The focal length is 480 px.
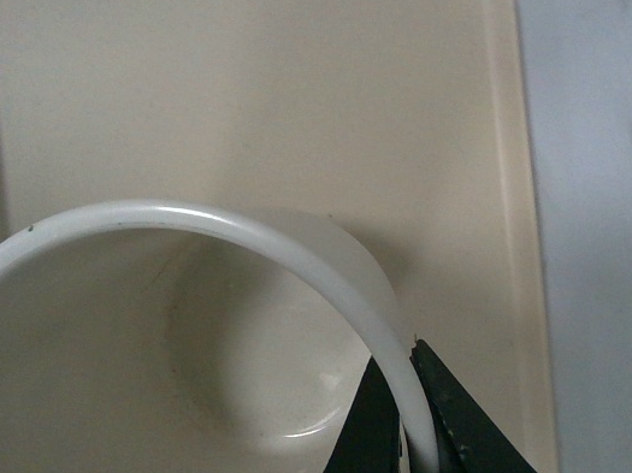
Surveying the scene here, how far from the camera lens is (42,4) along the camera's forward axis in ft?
0.646

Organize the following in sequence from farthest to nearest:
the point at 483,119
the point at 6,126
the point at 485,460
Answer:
the point at 483,119 > the point at 6,126 > the point at 485,460

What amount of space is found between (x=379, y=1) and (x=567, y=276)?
0.501 feet

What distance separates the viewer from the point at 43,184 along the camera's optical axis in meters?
0.197

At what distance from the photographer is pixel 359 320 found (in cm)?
7.3

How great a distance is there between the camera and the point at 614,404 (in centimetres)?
21.7

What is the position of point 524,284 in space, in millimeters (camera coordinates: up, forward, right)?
(-22, 211, 94)

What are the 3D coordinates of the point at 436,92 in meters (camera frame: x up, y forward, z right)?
(0.065, 0.214, 0.055)

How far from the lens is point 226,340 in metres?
0.163

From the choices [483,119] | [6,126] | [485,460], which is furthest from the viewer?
[483,119]

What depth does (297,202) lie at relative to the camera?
0.676ft

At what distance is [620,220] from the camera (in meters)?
0.220

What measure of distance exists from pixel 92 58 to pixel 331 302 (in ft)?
0.580

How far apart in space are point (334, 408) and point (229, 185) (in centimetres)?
10.0

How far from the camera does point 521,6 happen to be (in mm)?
221

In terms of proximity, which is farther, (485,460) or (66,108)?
(66,108)

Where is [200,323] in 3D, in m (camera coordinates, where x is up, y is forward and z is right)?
(-0.029, 0.163, -0.039)

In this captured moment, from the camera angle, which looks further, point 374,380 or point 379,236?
point 379,236

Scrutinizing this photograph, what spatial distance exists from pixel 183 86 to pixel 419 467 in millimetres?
178

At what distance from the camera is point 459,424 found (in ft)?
0.233

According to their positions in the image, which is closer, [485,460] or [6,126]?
[485,460]

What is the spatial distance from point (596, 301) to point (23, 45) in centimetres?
27.1

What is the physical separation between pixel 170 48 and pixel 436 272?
148 mm
